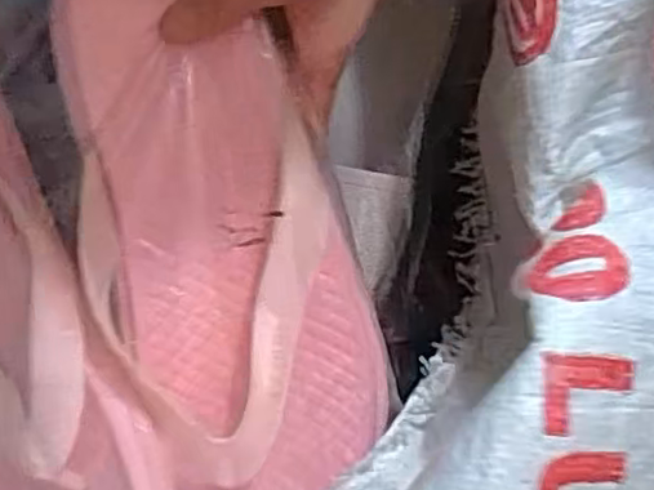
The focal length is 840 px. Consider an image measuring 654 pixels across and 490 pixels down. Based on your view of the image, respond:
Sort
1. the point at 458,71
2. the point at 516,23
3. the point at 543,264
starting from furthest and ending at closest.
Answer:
1. the point at 458,71
2. the point at 516,23
3. the point at 543,264

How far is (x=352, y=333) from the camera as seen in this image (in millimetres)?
345

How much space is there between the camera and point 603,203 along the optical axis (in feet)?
1.014

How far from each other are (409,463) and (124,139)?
177mm

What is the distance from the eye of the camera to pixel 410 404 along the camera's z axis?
0.365 m

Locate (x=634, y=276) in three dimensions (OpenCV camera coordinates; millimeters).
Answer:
(101, 11, 295)

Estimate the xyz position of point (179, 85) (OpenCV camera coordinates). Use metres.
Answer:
(-0.057, -0.061, 0.316)

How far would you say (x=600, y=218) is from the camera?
1.004 ft

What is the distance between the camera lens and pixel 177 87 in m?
0.316

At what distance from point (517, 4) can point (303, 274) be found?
0.437 feet

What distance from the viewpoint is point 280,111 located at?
32.3 cm

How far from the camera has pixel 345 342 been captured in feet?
1.131

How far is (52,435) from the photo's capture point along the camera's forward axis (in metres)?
0.301

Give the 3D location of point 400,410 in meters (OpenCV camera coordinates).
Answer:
(0.030, 0.071, 0.363)

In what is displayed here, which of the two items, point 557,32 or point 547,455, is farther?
point 557,32

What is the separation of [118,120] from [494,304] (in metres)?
0.207

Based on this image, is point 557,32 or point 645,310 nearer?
point 645,310

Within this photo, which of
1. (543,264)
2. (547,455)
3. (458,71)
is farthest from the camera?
(458,71)

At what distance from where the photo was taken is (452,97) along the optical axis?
0.465 meters

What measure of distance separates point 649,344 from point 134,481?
185mm

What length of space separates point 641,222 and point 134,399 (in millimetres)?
192

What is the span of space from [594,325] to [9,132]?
0.238m

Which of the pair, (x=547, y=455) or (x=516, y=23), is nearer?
(x=547, y=455)
